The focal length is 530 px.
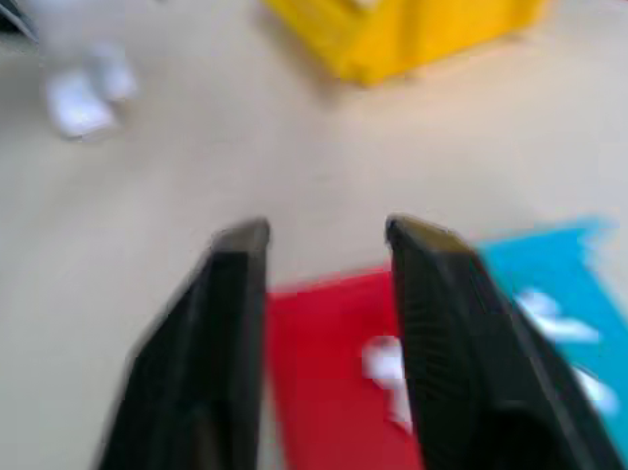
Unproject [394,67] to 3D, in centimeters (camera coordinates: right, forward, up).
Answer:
(4.7, 30.5, 9.7)

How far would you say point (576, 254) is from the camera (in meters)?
0.225

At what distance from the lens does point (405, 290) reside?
0.087m

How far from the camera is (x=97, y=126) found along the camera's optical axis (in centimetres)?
30.2

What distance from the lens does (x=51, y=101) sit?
306mm

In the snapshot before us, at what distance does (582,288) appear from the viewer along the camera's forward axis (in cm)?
22.1

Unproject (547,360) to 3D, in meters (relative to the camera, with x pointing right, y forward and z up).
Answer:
(0.027, 0.063, -0.015)

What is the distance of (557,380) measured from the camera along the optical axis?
62 mm

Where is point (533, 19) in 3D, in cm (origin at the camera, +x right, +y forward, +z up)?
(14.0, 33.6, 13.8)

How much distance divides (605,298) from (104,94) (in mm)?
279

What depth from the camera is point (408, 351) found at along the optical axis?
86 millimetres

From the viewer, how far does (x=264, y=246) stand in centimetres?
9.0

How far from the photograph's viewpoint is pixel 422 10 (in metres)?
0.279
